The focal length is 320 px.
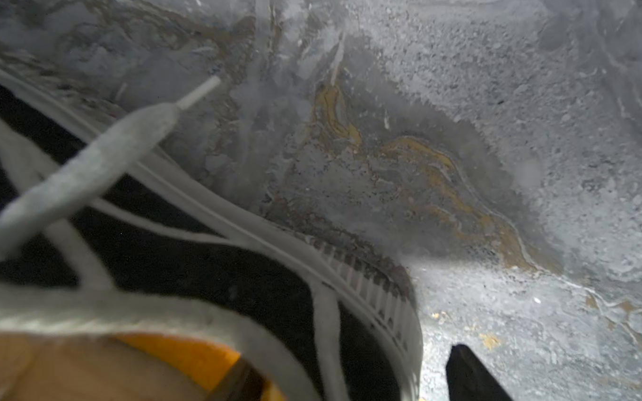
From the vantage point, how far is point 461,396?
3.29 inches

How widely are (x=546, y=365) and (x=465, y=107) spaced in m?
0.118

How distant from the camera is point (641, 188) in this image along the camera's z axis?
12.2 centimetres

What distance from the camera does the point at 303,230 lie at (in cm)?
15.6

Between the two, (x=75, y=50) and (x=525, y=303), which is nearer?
(x=525, y=303)

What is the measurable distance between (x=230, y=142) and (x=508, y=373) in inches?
6.56

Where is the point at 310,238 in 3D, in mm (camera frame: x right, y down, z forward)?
(-4, 16, 151)

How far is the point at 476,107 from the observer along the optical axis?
133 mm

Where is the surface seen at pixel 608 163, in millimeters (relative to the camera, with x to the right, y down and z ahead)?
(126, -15, 124)

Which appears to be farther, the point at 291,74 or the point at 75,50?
the point at 75,50

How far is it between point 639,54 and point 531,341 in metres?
0.127

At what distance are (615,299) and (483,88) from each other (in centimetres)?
10.7

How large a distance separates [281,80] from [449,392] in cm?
13.3

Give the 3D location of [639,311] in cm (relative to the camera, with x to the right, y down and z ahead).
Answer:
(14.3, 4.7, 12.8)

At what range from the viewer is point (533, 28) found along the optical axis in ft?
0.408

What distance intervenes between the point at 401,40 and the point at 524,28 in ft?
0.177

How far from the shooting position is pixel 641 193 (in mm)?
123

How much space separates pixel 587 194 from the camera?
127 millimetres

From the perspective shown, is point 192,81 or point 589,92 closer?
point 589,92

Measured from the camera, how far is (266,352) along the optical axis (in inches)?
3.40

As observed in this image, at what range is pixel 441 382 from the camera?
150mm
